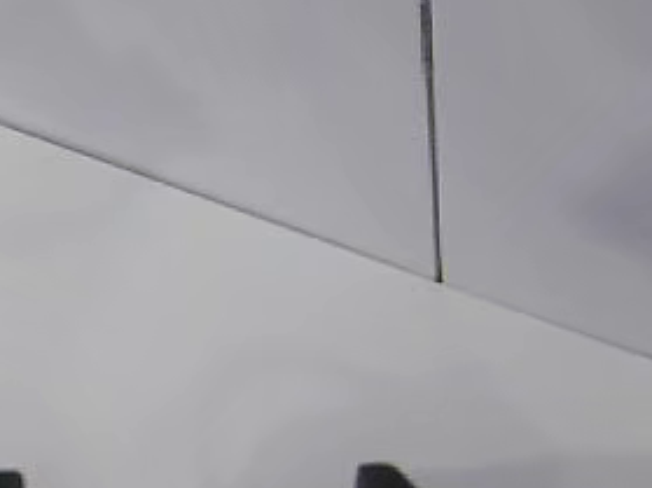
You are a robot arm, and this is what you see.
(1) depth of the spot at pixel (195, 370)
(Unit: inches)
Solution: 21.5
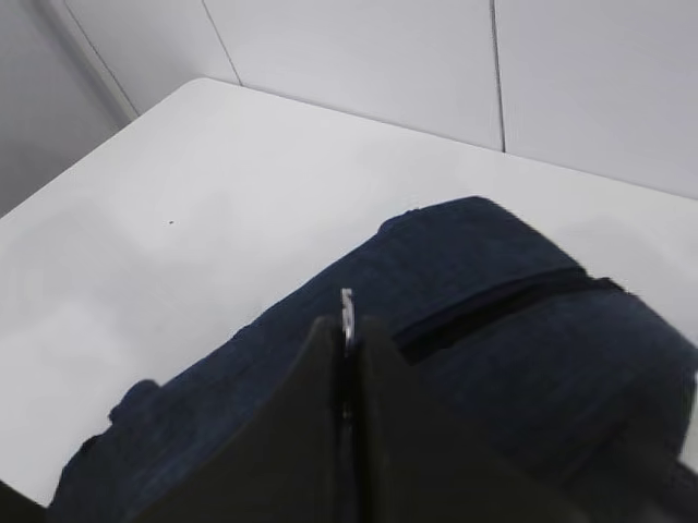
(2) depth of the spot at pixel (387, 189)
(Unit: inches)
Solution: 20.5
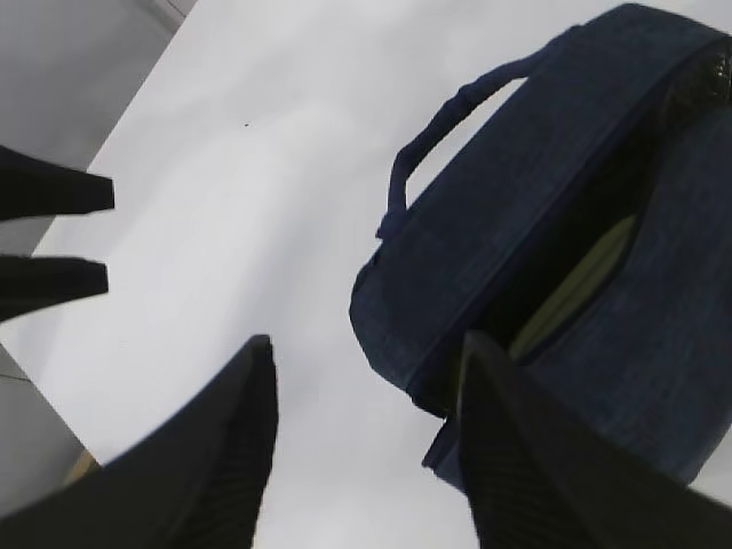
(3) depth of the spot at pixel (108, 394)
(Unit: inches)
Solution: 23.7
